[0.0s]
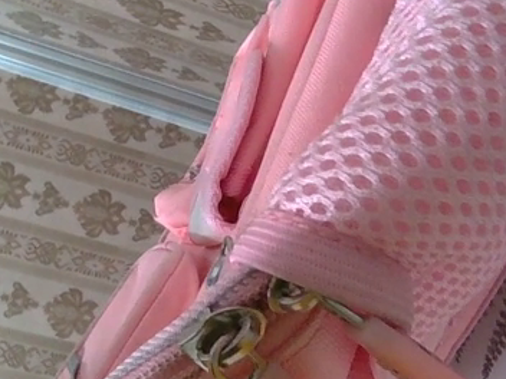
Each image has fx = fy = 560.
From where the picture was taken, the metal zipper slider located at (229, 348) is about 3 inches away.
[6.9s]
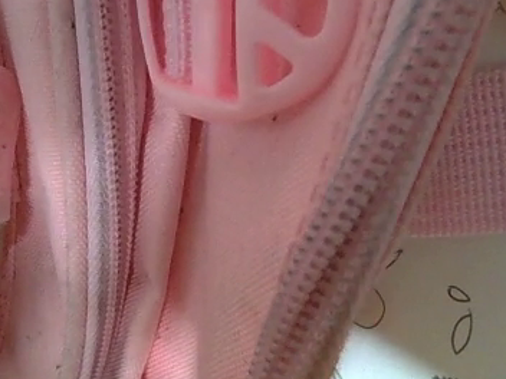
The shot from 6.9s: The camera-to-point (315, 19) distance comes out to 3 inches.
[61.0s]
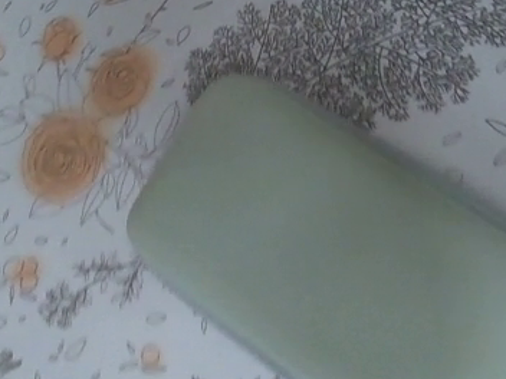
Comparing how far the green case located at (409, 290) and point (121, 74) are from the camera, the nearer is the green case located at (409, 290).
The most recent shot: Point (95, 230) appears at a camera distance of 9 inches.
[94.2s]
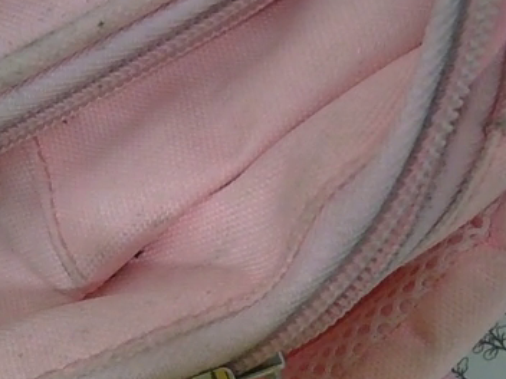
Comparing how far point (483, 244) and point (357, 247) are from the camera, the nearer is point (357, 247).
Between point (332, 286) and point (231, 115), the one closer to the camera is point (332, 286).
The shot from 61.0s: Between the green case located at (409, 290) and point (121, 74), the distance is 6 inches.
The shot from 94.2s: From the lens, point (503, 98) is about 4 inches away.
